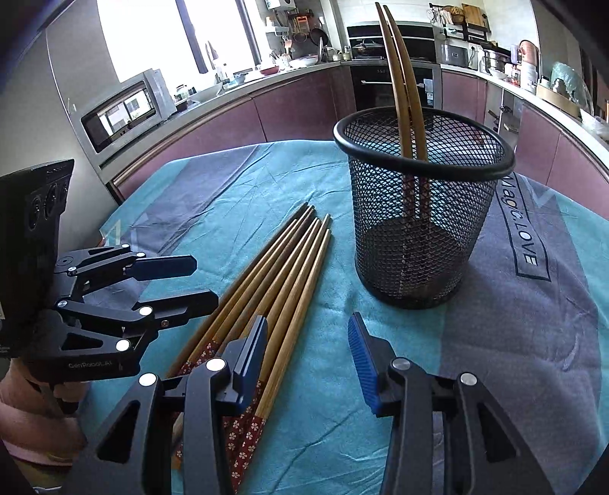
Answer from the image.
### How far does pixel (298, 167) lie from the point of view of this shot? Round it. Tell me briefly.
The range from the camera to pixel (298, 167) is 27 cm.

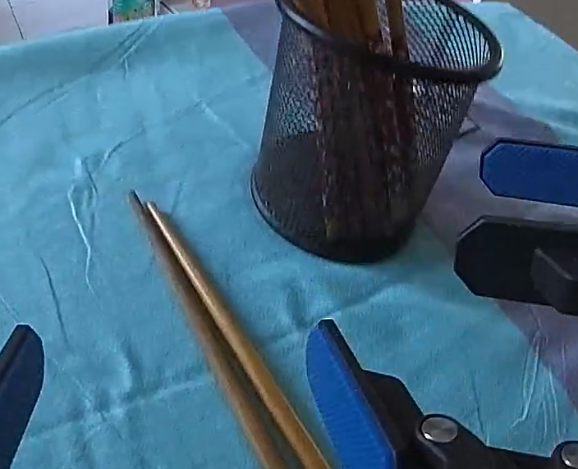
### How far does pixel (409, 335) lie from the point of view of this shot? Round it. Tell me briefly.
The range from the camera to pixel (409, 335) is 20 cm.

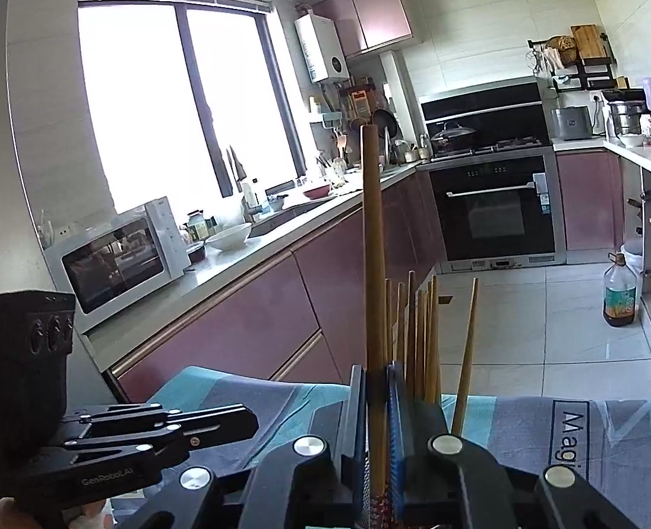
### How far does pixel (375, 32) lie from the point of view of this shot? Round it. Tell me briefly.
The range from the camera to pixel (375, 32) is 226 cm.

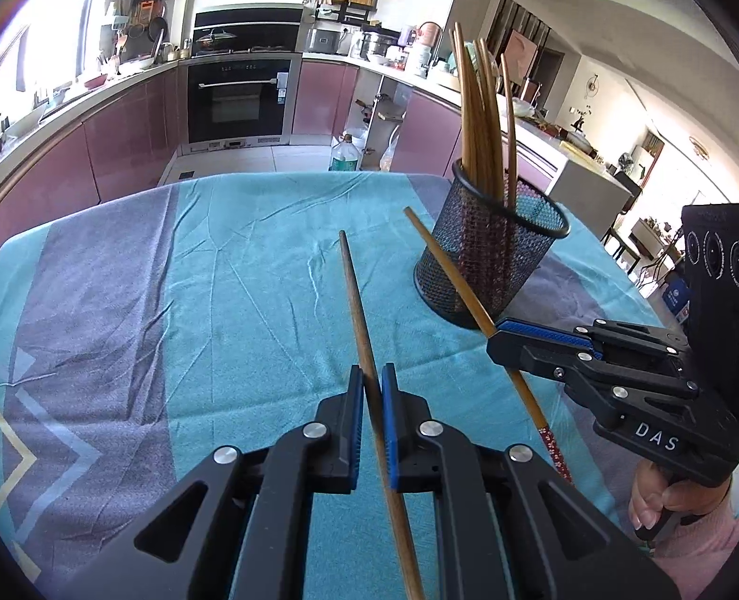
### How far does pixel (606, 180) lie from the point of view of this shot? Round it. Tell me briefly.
The range from the camera to pixel (606, 180) is 61 cm.

